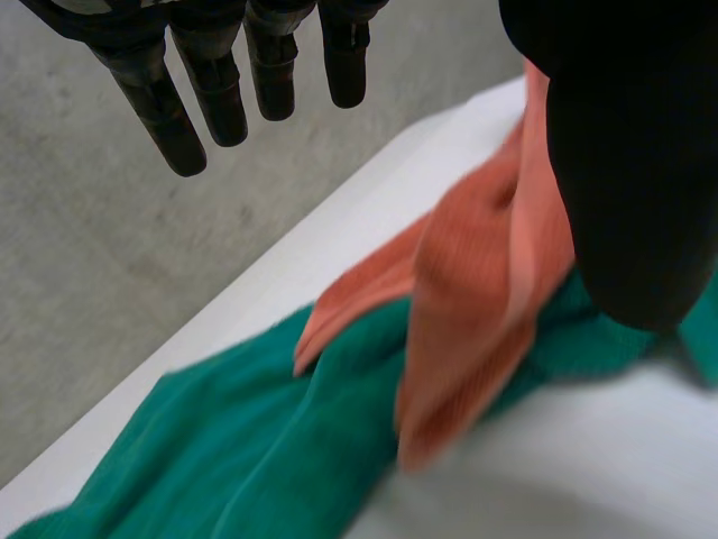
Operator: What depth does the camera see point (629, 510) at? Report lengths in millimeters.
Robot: 162mm
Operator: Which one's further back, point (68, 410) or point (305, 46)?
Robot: Point (305, 46)
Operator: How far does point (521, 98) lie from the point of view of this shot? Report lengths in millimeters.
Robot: 669mm
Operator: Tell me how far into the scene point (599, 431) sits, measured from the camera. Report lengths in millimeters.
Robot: 192mm
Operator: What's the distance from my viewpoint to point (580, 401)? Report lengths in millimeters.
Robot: 208mm
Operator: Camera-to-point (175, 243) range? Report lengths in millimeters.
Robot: 687mm
